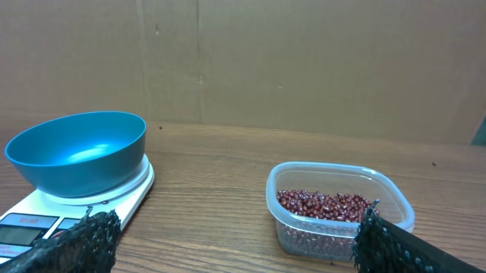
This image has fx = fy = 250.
Q: Does dragging the blue bowl located at <77, 155> rightward take it away from the middle of the image?
A: No.
Q: If the wrist turned the camera toward the blue bowl located at <77, 155>, would it be turning left or right?
A: Left.
